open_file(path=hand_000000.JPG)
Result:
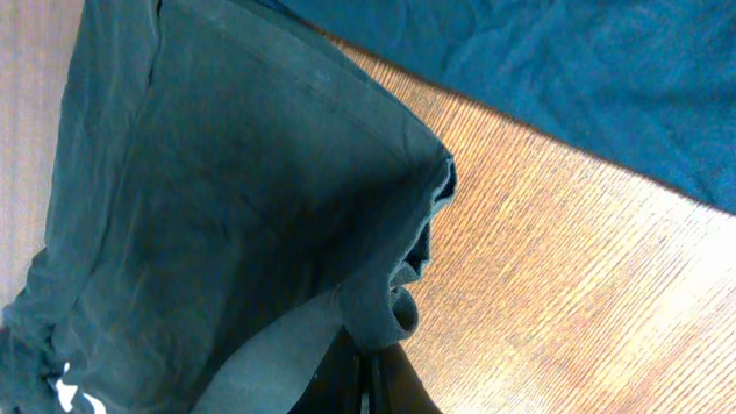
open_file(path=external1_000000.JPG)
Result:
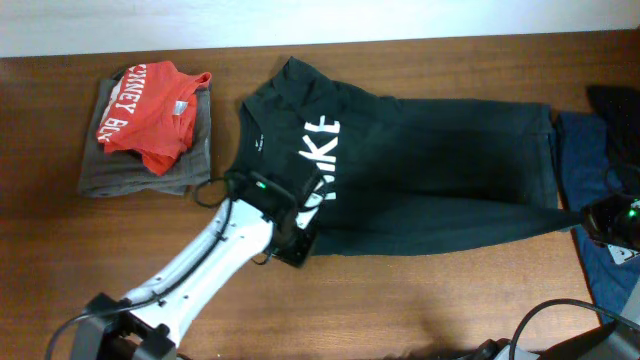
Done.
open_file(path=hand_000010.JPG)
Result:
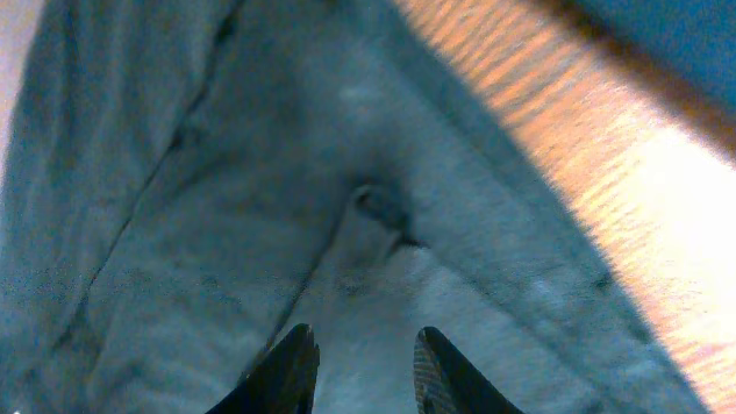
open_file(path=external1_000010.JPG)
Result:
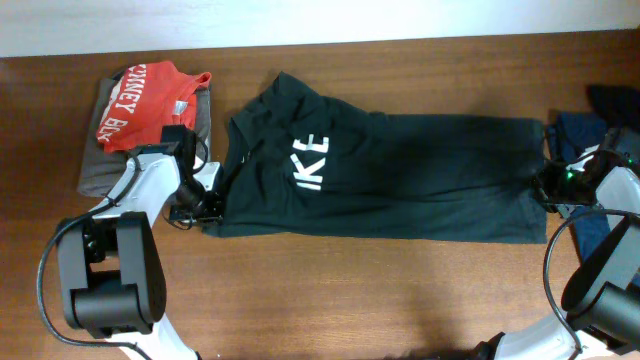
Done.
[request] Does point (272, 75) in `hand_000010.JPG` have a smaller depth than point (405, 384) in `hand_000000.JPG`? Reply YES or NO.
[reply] NO
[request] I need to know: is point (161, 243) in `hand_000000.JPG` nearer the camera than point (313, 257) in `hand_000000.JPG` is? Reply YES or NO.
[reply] NO
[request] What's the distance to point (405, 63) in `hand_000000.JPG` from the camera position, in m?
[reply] Roughly 0.206 metres
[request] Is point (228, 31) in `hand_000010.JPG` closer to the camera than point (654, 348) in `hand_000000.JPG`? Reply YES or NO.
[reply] YES
